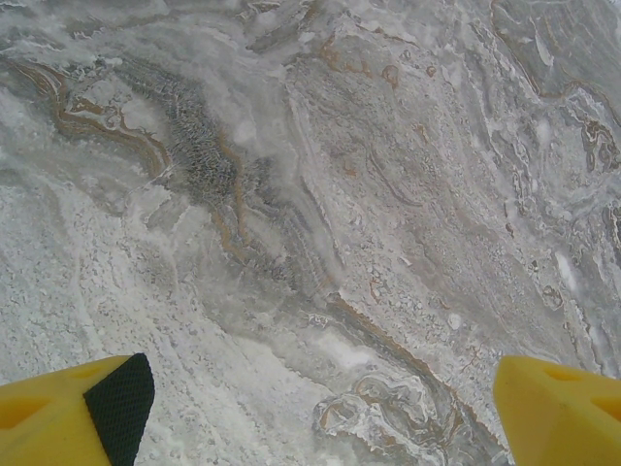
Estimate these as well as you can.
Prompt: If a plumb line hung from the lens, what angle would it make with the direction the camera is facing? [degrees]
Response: 21

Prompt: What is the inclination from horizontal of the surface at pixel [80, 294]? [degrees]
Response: 0

